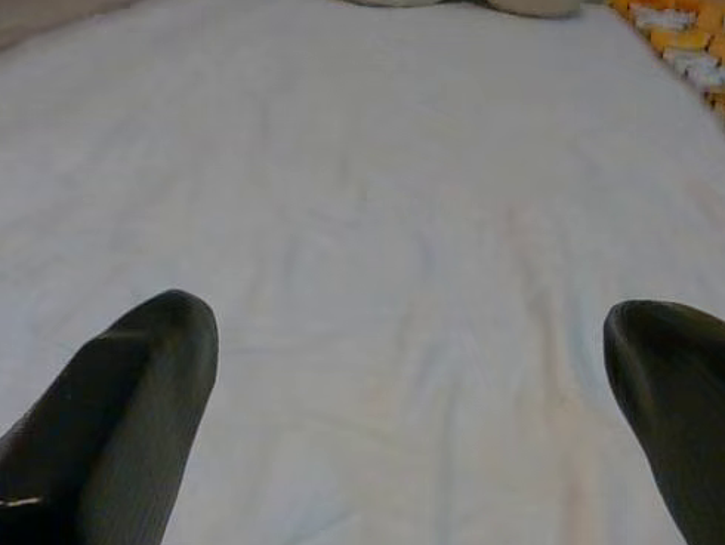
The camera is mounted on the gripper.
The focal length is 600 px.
Input: Compute the depth of the point at (675,370) in camera coordinates.
Output: About 82 mm from the camera.
Input: which is deeper the point at (511,298) or the point at (562,530)
Output: The point at (511,298), by depth.
Input: Distance from the point at (604,282) to the point at (675,370)?
Output: About 323 mm.
Input: What distance separates the point at (258,265) from the camera?
Output: Estimated at 373 mm.
Input: Distance of the point at (481,283) from the lens?
Output: I'd say 373 mm.
